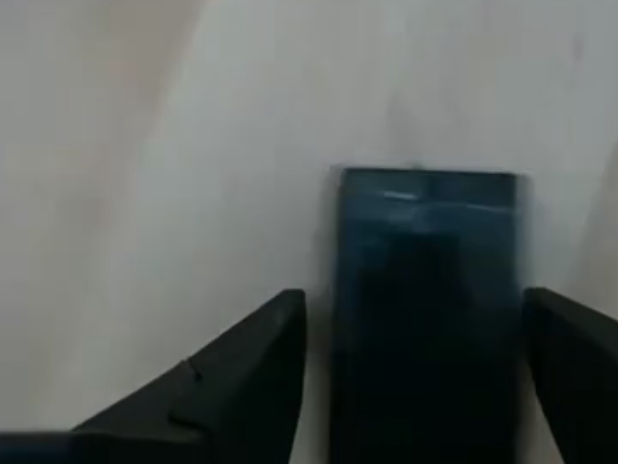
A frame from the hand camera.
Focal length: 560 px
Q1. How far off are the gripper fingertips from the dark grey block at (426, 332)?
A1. Close to 1.2 centimeters.

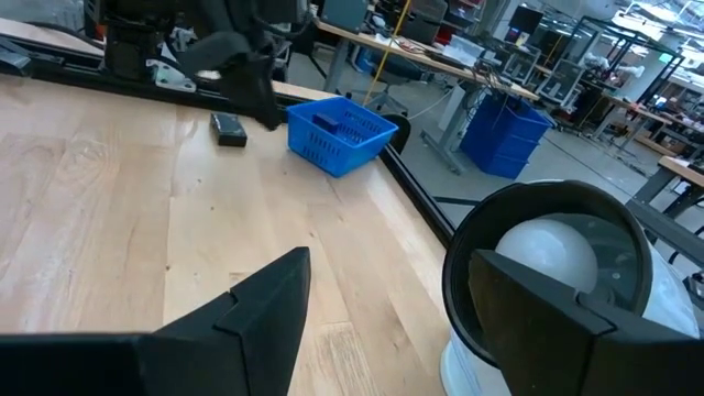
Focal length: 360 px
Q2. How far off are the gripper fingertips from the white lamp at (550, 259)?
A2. Close to 13.2 centimeters.

